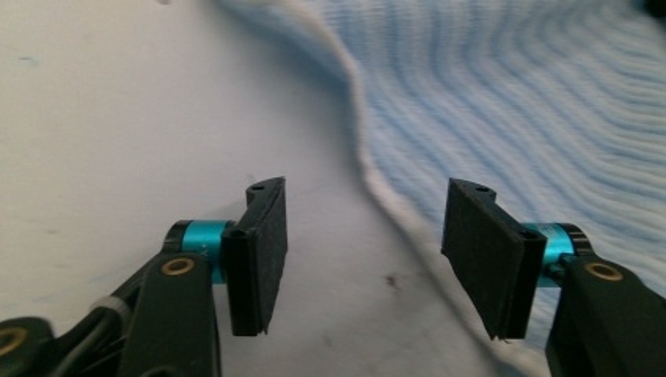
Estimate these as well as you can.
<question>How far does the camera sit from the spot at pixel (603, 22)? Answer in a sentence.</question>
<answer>The estimated depth of the spot at pixel (603, 22) from the camera is 0.207 m.</answer>
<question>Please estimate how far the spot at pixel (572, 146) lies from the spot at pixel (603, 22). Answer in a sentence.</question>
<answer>The distance from the spot at pixel (572, 146) to the spot at pixel (603, 22) is 0.115 m.</answer>
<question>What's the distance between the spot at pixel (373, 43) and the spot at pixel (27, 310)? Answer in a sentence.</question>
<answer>Measured in 3D, the distance from the spot at pixel (373, 43) to the spot at pixel (27, 310) is 0.148 m.</answer>
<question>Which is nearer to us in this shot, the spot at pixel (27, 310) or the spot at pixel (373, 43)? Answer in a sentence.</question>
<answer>Depth-wise, of the spot at pixel (27, 310) and the spot at pixel (373, 43), the nearer is the spot at pixel (27, 310).</answer>
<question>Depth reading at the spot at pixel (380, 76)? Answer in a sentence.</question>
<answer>Seen from the camera, the spot at pixel (380, 76) lies at a depth of 0.150 m.</answer>
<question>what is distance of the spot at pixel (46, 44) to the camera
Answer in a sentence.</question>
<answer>From the lens, the spot at pixel (46, 44) is about 0.131 m away.</answer>
